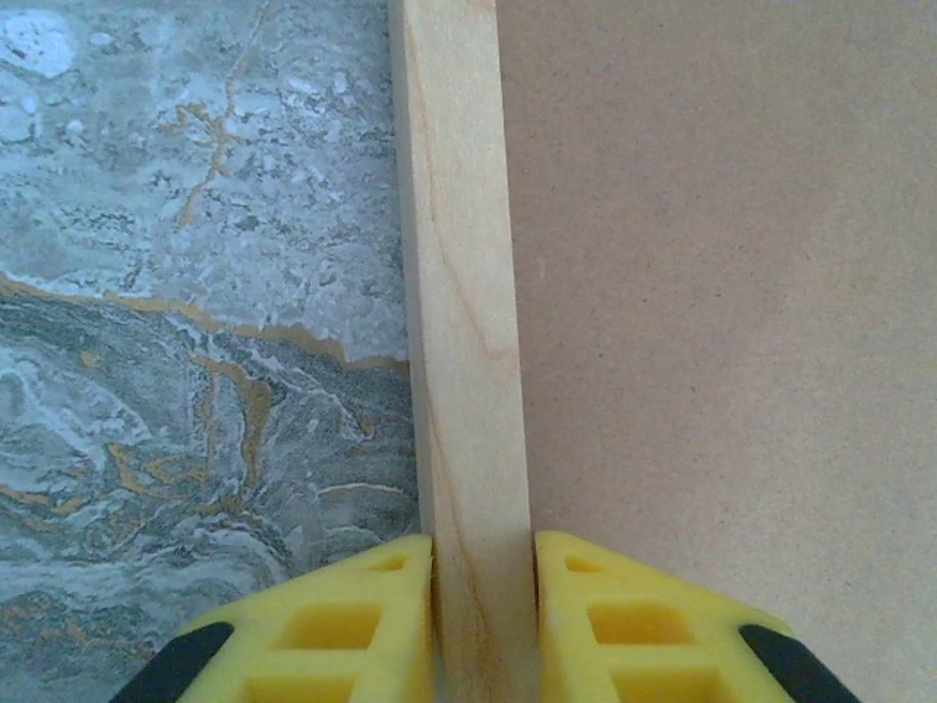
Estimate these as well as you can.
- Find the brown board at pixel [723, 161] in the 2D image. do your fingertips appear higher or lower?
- The fingertips are lower in the 2D image.
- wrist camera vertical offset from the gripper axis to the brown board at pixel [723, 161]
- Move 5.7 cm up.
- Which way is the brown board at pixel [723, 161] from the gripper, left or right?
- Easy: right.
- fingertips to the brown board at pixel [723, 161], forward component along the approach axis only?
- 4.9 cm ahead.
